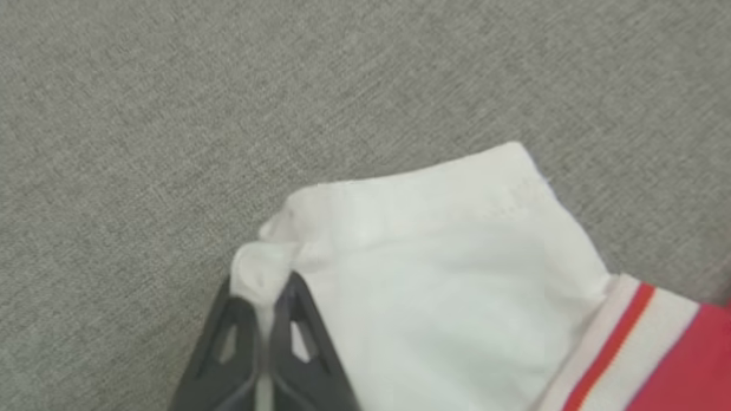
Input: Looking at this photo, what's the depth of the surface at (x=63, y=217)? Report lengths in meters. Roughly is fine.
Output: 0.15 meters, roughly.
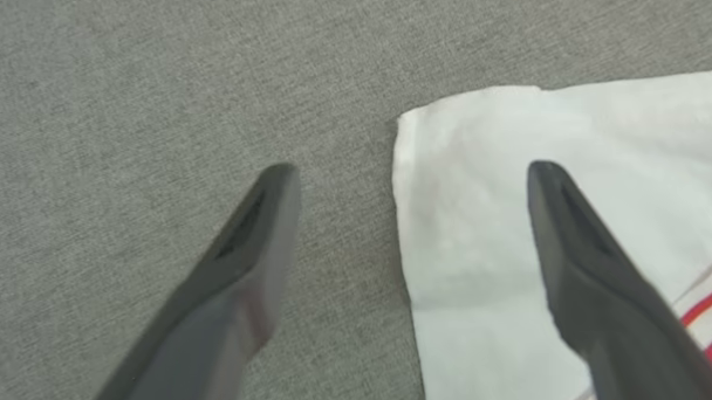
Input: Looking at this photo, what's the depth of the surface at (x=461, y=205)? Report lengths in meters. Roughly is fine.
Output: 0.19 meters, roughly.
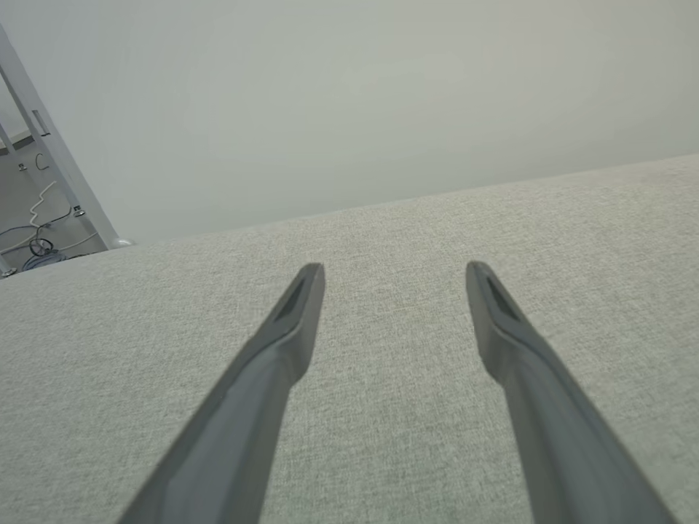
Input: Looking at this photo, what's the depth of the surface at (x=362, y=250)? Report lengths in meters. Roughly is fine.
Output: 0.27 meters, roughly.
